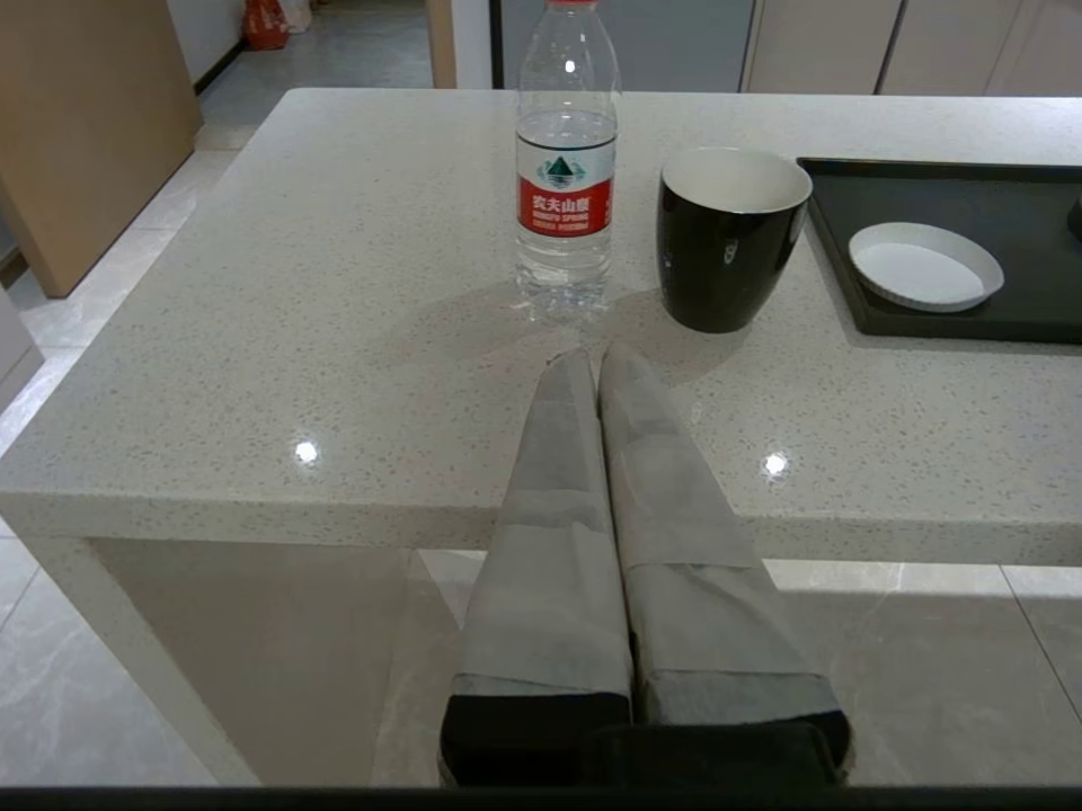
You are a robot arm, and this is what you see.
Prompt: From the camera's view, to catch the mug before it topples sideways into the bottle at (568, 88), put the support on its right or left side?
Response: Left

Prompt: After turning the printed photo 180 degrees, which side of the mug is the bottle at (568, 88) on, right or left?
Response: Right

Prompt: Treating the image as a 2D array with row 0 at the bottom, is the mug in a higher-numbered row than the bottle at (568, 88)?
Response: No

